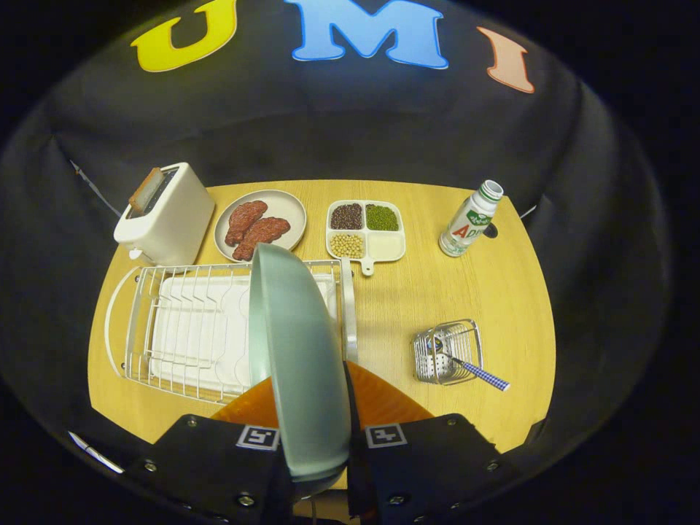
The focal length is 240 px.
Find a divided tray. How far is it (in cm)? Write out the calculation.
Pixel: (364, 230)
Opposite edges: (325, 238), (405, 238)
Span in the image = 405 - 325 = 80 px
True span ~ 16.1 cm
Distance = focal length * true span / span in the image = 240 * 16.1 / 80 = 48.3 cm
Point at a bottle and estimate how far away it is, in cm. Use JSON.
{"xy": [470, 219], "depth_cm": 33.8}
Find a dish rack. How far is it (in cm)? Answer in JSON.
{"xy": [179, 328], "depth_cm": 38.2}
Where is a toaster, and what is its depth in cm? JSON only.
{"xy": [167, 213], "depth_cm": 34.4}
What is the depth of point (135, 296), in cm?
34.7
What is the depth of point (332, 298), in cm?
40.0
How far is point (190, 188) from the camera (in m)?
0.408
